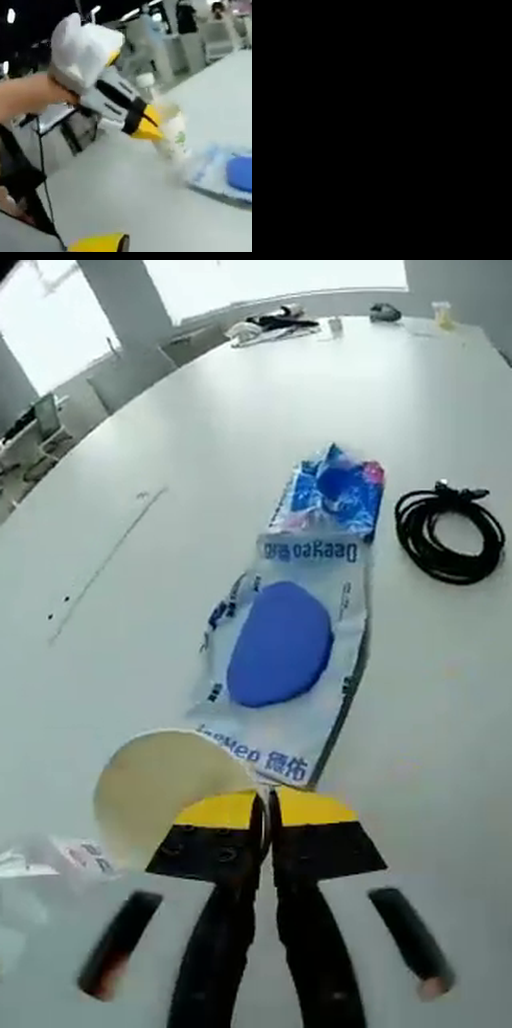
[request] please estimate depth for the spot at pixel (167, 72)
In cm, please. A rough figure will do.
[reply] ~382 cm
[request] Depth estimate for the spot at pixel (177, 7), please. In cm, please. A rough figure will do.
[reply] ~314 cm
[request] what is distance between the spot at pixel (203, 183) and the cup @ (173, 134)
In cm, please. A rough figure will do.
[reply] ~10 cm
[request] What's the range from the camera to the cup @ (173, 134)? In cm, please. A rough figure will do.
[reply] ~31 cm
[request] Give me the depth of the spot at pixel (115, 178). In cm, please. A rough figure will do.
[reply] ~48 cm
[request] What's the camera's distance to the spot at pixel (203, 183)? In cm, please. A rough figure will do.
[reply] ~33 cm
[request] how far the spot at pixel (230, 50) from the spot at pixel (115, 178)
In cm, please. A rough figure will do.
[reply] ~268 cm
